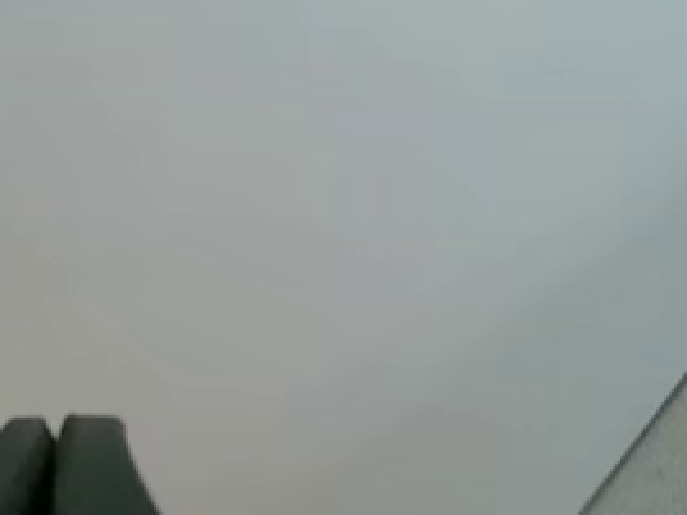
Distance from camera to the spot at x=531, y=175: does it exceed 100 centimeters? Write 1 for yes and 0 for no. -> 0
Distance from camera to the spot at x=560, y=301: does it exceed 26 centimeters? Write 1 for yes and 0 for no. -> 1
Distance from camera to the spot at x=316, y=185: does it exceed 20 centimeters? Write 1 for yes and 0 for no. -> 1
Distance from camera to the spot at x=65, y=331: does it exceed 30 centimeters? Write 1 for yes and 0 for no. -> 1
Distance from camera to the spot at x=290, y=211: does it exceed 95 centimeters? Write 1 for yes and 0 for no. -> 0
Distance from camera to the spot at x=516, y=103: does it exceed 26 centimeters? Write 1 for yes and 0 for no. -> 1
